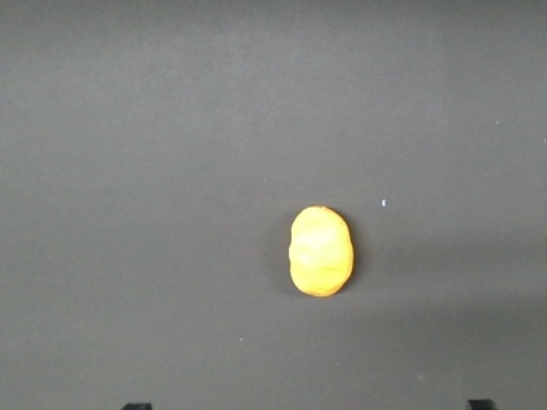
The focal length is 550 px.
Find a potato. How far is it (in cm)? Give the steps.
Position in the image: (321, 252)
Endpoints: (321, 205), (321, 296)
Apparent span = 296 − 205 = 91 px
Real span ≈ 9.3 cm
Distance = focal length × real span ÷ apparent span = 550 × 9.3 ÷ 91 = 56.2 cm
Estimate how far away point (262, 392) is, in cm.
61.1
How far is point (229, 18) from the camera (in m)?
0.547
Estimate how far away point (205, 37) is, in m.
0.550
